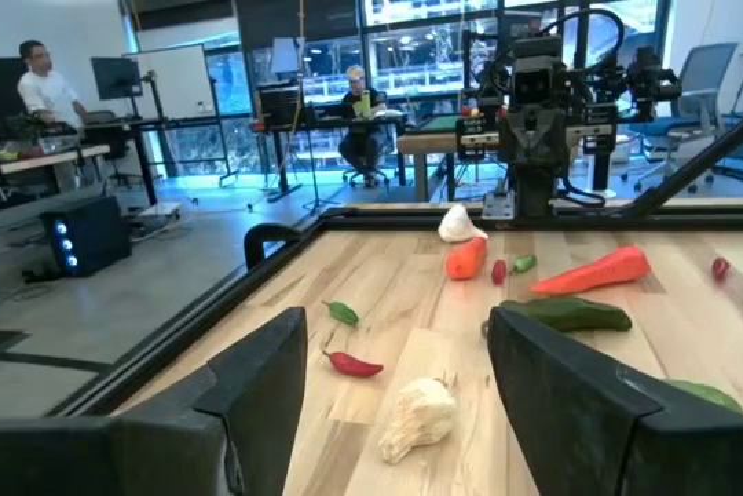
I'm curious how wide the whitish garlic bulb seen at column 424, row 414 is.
54 mm
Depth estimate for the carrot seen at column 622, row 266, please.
500 mm
